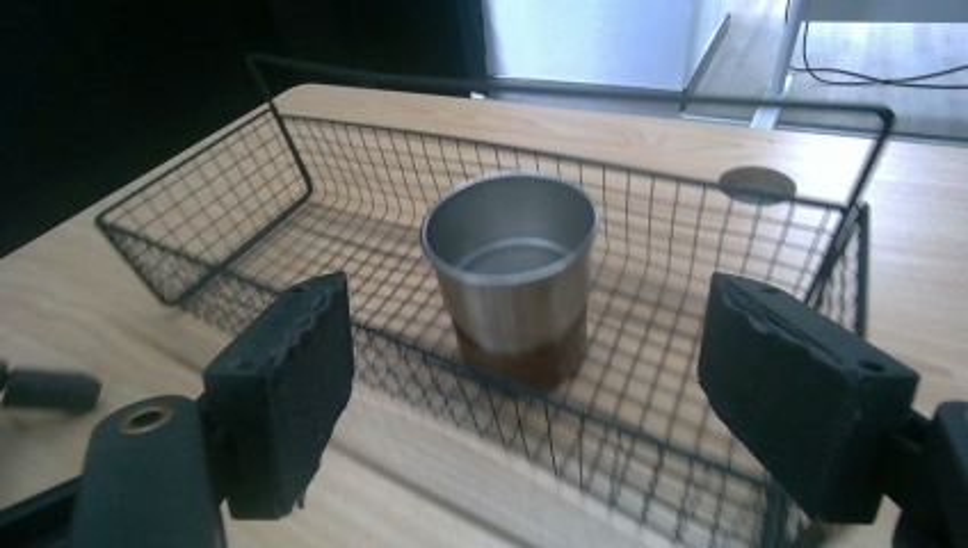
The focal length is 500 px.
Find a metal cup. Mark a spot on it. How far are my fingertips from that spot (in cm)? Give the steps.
Where the fingertips would meet: at (522, 302), depth ≈ 11.2 cm
Metal cup: at (510, 231), depth ≈ 26.3 cm
Ahead = object depth − fingertip depth = 26.3 − 11.2 = 15.1 cm
Right of the fingertips ≈ 0.5 cm
Down from the fingertips ≈ -2.9 cm
Straight-line distance = √(ahead² + right² + down²) = √(15.1² + 0.5² + (-2.9)²) = 15.4 cm
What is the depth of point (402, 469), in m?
0.232
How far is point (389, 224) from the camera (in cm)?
37.9
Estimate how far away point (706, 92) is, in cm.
184.6
